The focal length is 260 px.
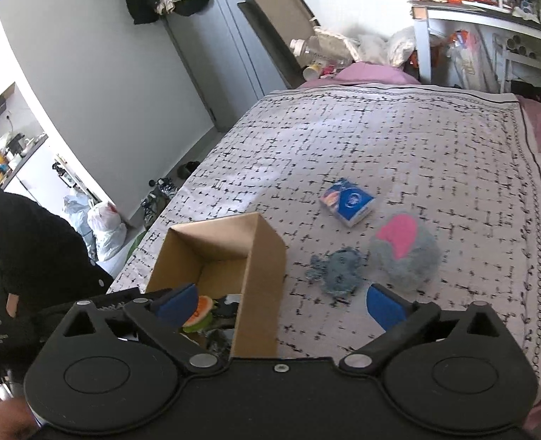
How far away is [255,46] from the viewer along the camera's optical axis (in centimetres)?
118.9

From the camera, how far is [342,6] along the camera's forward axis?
828 mm

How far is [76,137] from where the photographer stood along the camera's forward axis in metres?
1.024

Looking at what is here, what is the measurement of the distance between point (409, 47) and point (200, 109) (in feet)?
4.675

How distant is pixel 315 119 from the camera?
1.940 feet

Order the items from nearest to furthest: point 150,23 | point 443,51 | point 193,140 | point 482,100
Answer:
point 482,100 < point 443,51 < point 150,23 < point 193,140

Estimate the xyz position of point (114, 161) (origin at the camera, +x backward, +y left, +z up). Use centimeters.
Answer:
(-125.0, 86.9, 32.3)

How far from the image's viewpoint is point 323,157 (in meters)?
0.496

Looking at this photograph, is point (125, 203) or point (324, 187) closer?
point (324, 187)

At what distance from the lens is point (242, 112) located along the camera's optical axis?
161.7 centimetres

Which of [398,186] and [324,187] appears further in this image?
[324,187]

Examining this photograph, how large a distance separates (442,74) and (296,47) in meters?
0.618

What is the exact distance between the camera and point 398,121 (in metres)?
0.482

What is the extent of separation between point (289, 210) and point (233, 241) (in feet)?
0.381

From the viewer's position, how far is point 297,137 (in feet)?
1.869

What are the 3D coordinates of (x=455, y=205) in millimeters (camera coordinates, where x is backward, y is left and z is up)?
(-309, -264, 22)

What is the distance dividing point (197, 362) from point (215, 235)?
314mm

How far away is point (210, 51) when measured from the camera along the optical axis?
4.322 feet

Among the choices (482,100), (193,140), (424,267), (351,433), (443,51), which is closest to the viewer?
(351,433)

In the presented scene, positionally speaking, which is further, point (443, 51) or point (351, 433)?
point (443, 51)

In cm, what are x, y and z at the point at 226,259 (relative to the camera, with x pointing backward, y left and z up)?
(-40.7, 6.9, -6.2)

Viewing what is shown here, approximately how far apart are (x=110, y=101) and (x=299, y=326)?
1.454 meters

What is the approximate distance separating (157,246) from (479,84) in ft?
3.688
